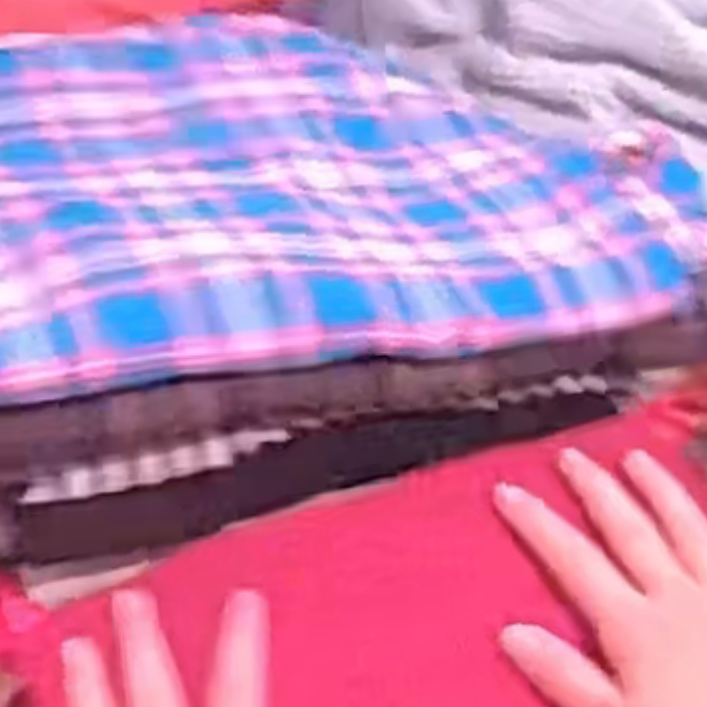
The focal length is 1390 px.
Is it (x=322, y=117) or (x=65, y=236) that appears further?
(x=322, y=117)

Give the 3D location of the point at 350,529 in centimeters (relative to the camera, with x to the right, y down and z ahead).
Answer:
(-0.1, 7.2, 56.6)

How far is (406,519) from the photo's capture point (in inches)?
22.47

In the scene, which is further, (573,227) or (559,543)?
(573,227)

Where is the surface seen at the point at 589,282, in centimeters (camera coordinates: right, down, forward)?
(10.3, -3.1, 60.7)

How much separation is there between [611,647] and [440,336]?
144mm

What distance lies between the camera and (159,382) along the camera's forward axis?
21.30 inches

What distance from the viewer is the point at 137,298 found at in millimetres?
546

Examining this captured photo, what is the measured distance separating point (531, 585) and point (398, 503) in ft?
0.222

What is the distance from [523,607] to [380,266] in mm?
155

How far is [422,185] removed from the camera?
674 mm

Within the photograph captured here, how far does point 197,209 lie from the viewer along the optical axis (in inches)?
24.35

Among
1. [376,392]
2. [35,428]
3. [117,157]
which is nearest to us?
[35,428]

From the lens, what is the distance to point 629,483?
1.864 feet

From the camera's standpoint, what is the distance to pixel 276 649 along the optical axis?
53.5 centimetres

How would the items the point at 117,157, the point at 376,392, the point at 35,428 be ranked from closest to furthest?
the point at 35,428 → the point at 376,392 → the point at 117,157

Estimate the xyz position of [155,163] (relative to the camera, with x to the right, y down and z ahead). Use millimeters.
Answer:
(-89, -84, 661)

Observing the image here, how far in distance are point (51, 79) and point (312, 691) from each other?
1.114 ft

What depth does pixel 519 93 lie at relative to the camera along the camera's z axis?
2.742 feet

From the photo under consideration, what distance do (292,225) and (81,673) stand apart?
0.682 feet

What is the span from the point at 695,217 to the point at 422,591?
22.3 centimetres

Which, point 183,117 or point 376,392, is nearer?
point 376,392

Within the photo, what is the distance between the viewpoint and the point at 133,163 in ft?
2.156
